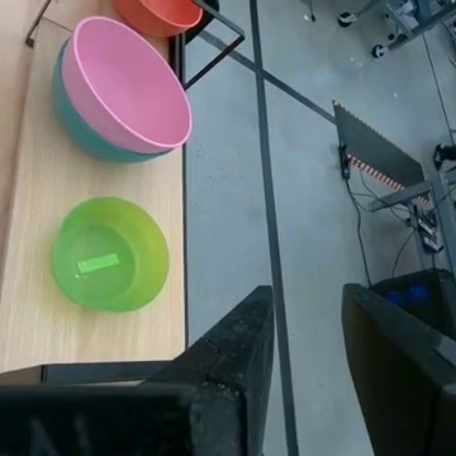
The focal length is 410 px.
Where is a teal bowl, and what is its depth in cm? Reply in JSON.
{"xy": [89, 139], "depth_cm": 41.4}
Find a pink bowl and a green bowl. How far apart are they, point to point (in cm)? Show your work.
Pink bowl: pixel (122, 84), depth ~ 47.6 cm
Green bowl: pixel (108, 252), depth ~ 44.6 cm
Gap across the image ~ 19.5 cm
Depth gap = 47.6 - 44.6 = 3.0 cm
Distance = sqrt(gap across the image**2 + depth gap**2) = sqrt(19.5**2 + 3.0**2) = 19.7 cm
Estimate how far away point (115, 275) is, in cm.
44.5
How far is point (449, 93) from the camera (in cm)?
510.3
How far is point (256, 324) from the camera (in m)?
0.079
